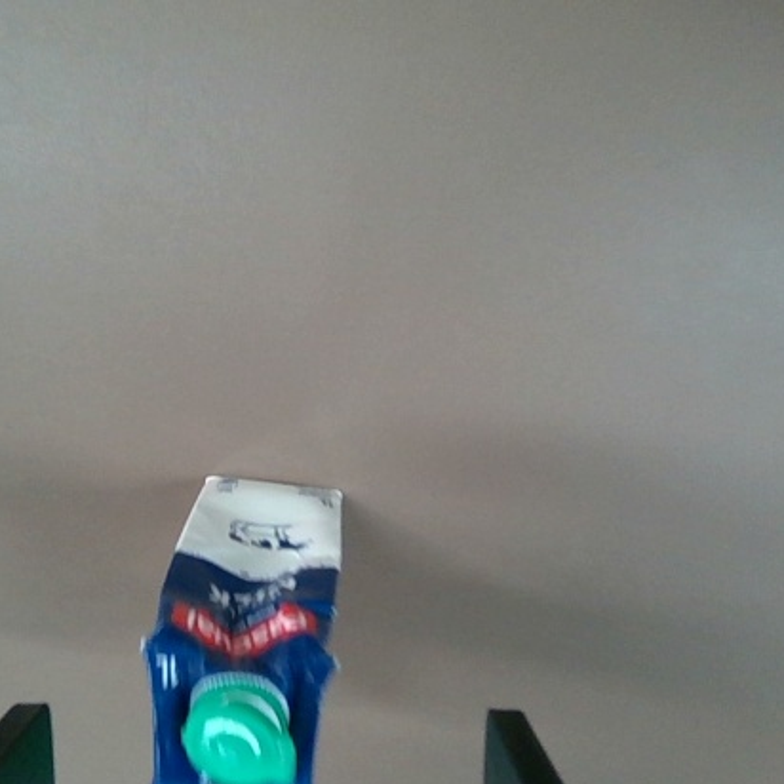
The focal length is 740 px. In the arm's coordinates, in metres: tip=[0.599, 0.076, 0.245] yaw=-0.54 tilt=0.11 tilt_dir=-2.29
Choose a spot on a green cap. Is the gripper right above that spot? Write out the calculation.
Green cap: pixel (236, 727)
Spot straight below the gripper: (308, 470)
Offset right in the picture ≈ -0.016 m
Offset up in the picture ≈ -0.030 m
Picture right, in the arm's axes = (cos(yaw), sin(yaw)) = (cos(-0.54), sin(-0.54)) = (0.858, -0.514)
Picture up, in the arm's axes = (-sin(yaw), cos(yaw)) = (0.514, 0.858)
Move = offset right · picture right + offset up · picture up = -0.016 · (0.858, -0.514) + (-0.030) · (0.514, 0.858) = (-0.029, -0.018) m
New position = tip + move = (0.599, 0.076) + (-0.029, -0.018) = (0.570, 0.058) m
Distance to move = √((-0.029)² + (-0.018)²) = 0.034 m
Lined up (within 0.02 m)? 0.034 ≥ 0.02, so no
